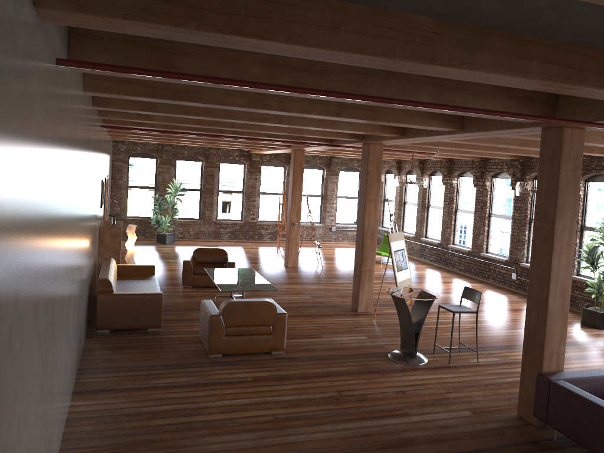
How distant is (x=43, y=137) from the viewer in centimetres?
286

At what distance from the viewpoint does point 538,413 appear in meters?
5.20

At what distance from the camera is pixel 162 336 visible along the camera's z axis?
750 centimetres

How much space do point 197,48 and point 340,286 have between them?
331 inches

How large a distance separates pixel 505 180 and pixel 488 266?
2249 millimetres

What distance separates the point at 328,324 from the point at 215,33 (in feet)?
22.1

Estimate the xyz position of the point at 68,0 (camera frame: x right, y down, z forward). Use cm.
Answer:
(-108, -93, 241)

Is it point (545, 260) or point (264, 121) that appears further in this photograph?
point (264, 121)

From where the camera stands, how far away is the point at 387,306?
399 inches

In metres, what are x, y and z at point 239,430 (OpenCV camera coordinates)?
(-0.59, 2.15, 4.93)

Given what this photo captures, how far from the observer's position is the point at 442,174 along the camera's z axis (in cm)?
1581

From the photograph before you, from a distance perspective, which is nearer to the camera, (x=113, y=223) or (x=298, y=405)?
(x=298, y=405)

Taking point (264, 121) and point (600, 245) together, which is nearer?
point (264, 121)

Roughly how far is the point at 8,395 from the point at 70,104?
2509 millimetres

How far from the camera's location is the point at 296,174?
13.6m

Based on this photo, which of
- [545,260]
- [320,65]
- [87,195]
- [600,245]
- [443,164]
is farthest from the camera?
[443,164]

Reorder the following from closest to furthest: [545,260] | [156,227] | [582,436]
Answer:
1. [582,436]
2. [545,260]
3. [156,227]

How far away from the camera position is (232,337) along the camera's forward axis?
6.84m

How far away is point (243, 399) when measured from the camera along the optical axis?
5.60 m

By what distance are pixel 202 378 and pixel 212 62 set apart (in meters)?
3.76

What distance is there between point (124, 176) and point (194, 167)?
2.30 metres

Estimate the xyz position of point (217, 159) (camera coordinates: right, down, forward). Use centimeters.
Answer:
(-287, -145, 1771)

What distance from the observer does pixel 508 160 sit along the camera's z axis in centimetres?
1279
